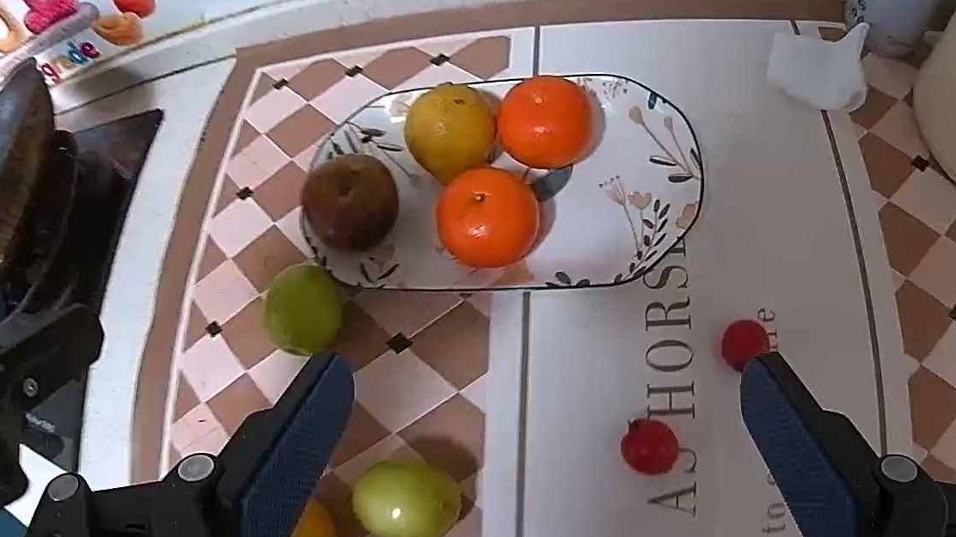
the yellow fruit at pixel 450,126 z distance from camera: 12.6 in
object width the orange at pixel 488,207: 2.4 in
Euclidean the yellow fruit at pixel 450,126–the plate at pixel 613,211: 4.5 in
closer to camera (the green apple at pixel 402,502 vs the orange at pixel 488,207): the green apple
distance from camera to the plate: 13.3 in
